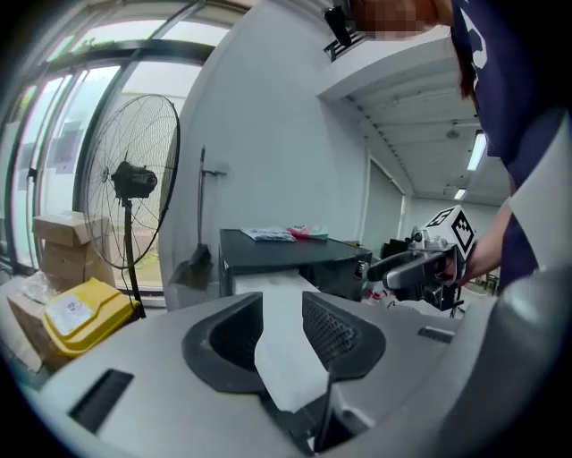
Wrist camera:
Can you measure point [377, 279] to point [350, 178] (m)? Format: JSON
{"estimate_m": 1.889}
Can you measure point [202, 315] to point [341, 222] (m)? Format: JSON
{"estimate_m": 1.850}
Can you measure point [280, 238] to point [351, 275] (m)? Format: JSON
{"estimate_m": 0.327}
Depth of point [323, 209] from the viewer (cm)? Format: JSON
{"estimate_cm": 147.8}
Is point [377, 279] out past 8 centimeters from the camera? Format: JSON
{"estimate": true}
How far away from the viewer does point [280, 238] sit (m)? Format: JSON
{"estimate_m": 0.578}
